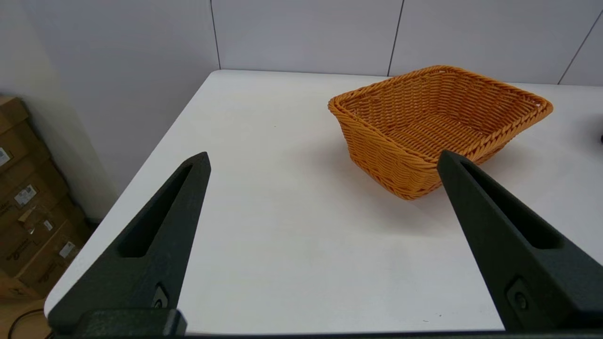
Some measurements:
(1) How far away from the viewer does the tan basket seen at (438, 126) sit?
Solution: 52.3 cm
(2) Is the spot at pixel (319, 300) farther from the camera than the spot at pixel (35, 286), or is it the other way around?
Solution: The spot at pixel (35, 286)
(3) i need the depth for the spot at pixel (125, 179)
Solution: 96.7 cm
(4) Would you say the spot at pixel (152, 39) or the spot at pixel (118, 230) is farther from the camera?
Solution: The spot at pixel (152, 39)
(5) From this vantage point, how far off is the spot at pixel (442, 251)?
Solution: 33.8 cm
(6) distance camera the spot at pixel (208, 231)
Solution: 34.4 cm
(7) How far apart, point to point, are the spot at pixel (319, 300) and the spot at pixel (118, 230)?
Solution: 23.4 cm
